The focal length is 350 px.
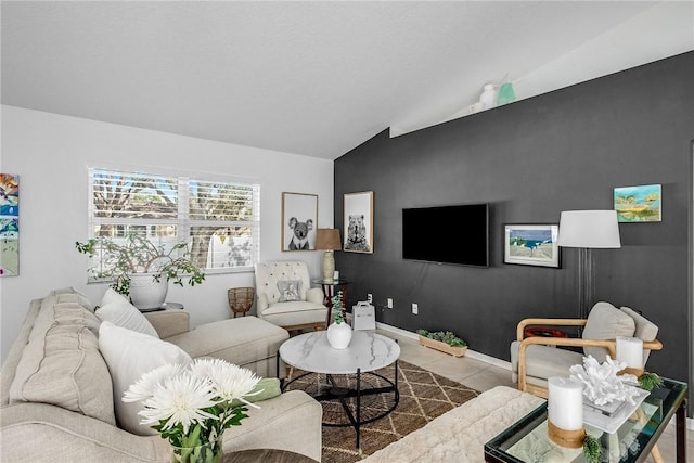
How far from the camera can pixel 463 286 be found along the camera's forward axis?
3725mm

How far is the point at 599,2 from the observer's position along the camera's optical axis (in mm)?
2562

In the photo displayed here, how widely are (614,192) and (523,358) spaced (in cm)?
149

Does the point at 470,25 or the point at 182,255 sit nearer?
the point at 470,25

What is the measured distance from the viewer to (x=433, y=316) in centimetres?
401

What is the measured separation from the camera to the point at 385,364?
227 centimetres

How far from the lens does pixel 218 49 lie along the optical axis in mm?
2641

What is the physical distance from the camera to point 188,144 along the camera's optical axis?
403 centimetres

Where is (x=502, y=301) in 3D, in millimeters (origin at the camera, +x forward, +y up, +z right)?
(3385, -685, 1513)

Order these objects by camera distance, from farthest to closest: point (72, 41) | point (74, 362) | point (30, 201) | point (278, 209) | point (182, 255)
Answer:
point (278, 209) → point (182, 255) → point (30, 201) → point (72, 41) → point (74, 362)

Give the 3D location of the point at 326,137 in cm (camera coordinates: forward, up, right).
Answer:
(454, 123, -26)

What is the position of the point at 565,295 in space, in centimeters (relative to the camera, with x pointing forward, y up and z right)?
(296, -54, 186)

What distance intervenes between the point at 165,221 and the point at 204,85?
165 cm

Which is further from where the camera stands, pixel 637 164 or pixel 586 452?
pixel 637 164

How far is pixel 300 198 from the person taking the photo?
500 centimetres

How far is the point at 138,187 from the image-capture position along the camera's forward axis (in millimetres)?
3750

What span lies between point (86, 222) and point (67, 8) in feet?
6.58

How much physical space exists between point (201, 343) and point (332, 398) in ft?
3.46

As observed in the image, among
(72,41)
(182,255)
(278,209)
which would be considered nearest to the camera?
(72,41)

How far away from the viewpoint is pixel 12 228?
9.93 feet

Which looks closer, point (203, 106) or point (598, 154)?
point (598, 154)

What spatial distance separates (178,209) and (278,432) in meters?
3.35

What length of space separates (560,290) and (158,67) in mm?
3797
